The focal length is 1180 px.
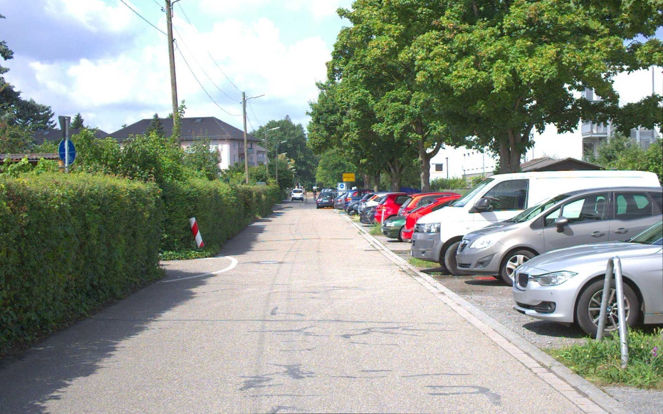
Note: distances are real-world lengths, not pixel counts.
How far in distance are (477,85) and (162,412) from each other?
14758 mm

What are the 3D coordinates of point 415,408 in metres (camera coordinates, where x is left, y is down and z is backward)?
(-0.62, 1.46, -8.45)

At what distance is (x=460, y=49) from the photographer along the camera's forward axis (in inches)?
904

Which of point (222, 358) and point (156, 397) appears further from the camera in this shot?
point (222, 358)

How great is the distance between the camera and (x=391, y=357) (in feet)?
36.4

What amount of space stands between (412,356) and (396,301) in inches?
225

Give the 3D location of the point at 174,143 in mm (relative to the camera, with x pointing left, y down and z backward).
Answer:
(3985, -1518, -30464)

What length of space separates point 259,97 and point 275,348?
6139 centimetres

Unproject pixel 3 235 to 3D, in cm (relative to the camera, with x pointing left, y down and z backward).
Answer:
(281, 28, -1020)

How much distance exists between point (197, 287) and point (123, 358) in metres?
8.42

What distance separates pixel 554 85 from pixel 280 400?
1559 centimetres

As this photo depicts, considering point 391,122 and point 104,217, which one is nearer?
point 104,217

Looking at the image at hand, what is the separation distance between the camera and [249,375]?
9.94 m

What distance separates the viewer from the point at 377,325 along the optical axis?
45.3 feet

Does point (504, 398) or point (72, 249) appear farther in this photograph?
point (72, 249)

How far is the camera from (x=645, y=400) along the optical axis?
28.5 feet

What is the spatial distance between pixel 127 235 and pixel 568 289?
703 cm

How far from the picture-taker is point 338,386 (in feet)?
30.6

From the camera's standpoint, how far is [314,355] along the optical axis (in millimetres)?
11258

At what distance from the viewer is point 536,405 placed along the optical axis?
8565 millimetres

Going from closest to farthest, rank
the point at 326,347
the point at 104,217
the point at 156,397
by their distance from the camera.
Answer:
the point at 156,397
the point at 326,347
the point at 104,217

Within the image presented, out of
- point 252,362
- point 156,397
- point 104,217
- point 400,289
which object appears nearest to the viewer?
point 156,397

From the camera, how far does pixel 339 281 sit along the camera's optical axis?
68.3ft
